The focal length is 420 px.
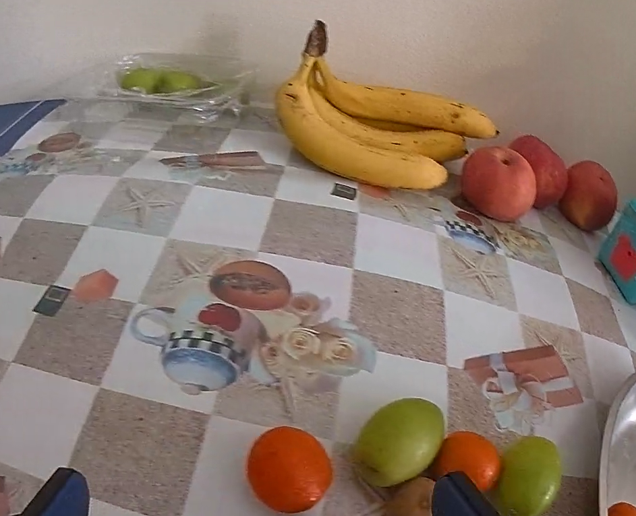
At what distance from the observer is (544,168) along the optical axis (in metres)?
0.384

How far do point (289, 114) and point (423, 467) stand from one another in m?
0.306

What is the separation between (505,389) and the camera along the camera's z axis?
0.791 feet

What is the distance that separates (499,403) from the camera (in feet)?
0.766

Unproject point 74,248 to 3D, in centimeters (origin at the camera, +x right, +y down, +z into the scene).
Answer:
(-17.6, -1.4, 26.7)

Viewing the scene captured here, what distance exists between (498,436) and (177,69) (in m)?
0.475

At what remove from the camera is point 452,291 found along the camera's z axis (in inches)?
11.46

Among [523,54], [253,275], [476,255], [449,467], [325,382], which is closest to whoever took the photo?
[449,467]

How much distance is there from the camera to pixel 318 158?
36.3 cm

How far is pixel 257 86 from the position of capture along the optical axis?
1.511ft

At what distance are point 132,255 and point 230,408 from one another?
13.5cm

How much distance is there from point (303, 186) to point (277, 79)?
188 millimetres

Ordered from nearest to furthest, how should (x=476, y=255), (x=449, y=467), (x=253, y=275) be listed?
(x=449, y=467) → (x=253, y=275) → (x=476, y=255)

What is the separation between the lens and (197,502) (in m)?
0.165

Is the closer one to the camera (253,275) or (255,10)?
(253,275)

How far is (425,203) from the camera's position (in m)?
0.369

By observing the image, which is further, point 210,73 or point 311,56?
point 210,73

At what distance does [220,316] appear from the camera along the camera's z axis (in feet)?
0.803

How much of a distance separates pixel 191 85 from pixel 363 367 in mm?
354

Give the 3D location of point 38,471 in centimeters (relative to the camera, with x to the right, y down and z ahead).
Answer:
(-14.3, 10.4, 15.6)

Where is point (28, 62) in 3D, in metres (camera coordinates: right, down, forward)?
(-0.377, -0.305, 0.432)

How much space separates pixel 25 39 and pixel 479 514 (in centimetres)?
66.0

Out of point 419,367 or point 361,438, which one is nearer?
point 361,438
